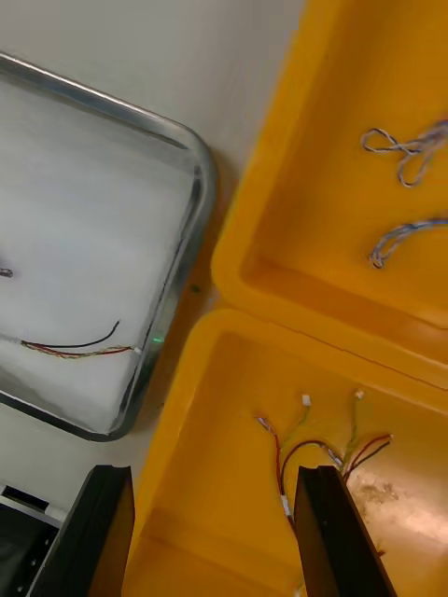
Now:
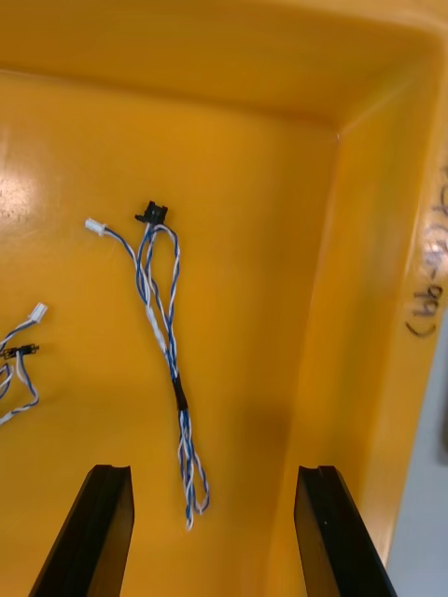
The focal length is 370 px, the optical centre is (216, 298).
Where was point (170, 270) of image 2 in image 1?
out of view
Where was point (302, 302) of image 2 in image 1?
out of view
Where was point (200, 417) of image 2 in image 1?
out of view
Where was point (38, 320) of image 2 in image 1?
out of view
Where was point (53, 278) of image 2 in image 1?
out of view
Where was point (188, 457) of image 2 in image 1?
out of view
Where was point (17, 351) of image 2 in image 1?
out of view
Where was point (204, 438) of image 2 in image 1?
out of view
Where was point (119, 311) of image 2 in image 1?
out of view
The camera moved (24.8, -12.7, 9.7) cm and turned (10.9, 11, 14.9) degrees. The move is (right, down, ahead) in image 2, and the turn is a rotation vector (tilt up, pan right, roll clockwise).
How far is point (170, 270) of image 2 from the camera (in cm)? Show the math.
Match in image 1: out of view, so can't triangulate
Estimated depth ≈ 17.2 cm
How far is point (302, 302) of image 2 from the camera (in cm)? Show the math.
Match in image 1: out of view, so can't triangulate
Estimated depth ≈ 18.0 cm
